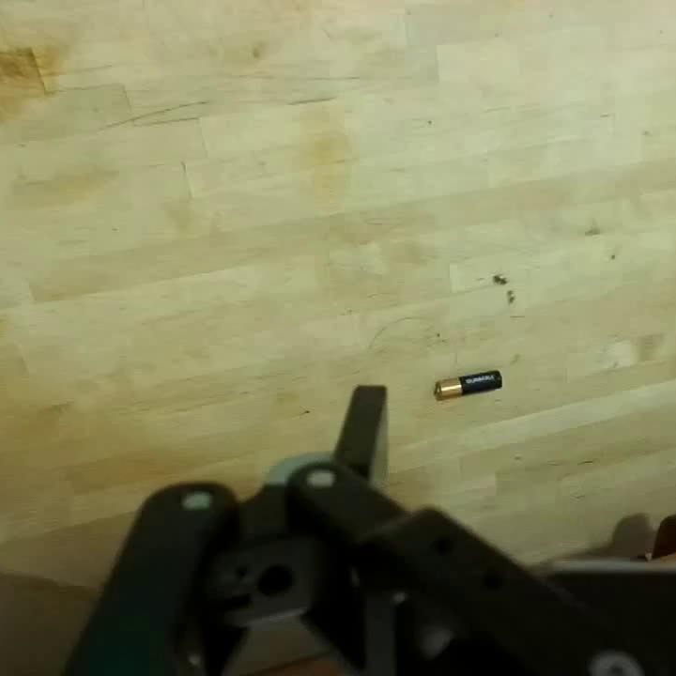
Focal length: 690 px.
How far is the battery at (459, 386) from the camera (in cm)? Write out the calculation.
Actual span ≈ 5.3 cm
Opposite edges: (434, 391), (502, 379)
Apparent span = √((502 − 434)² + (391 − 379)²) = 69 px
Depth = focal length × actual span ÷ apparent span = 690 × 5.3 ÷ 69 = 53.0 cm
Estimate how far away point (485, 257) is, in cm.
49.3
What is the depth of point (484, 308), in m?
0.508
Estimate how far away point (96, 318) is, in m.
0.435
